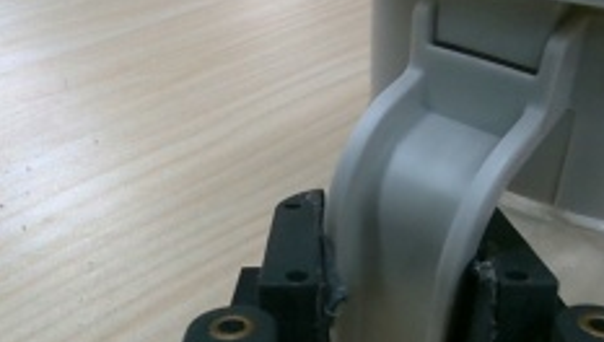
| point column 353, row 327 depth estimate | 8.3 cm. |
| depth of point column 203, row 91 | 26.2 cm. |
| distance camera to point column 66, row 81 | 27.8 cm. |
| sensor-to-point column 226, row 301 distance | 17.0 cm. |
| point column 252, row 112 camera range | 24.5 cm. |
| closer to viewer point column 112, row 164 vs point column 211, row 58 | Point column 112, row 164. |
